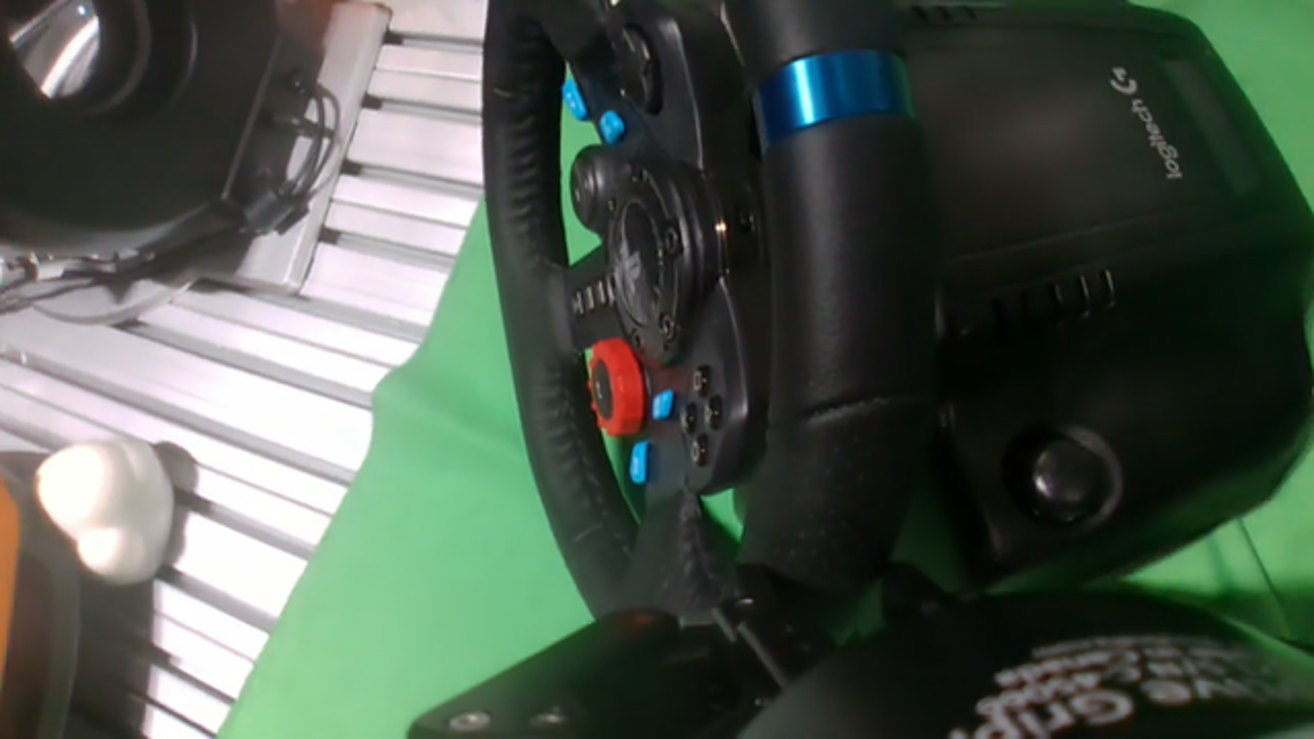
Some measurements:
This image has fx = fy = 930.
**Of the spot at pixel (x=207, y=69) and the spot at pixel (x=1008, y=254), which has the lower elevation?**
The spot at pixel (x=207, y=69).

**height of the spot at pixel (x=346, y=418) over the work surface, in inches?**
0.0 inches.

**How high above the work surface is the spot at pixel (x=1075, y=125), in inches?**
5.3 inches.

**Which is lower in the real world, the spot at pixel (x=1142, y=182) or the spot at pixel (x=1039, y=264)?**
The spot at pixel (x=1142, y=182).

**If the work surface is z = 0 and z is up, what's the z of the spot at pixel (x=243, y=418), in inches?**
0.0 inches.

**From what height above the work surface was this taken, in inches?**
16.9 inches.

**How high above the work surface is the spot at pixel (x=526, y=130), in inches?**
6.2 inches.

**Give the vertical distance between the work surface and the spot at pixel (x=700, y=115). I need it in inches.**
9.0 inches.

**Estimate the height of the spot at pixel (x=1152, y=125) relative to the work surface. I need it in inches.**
4.4 inches.

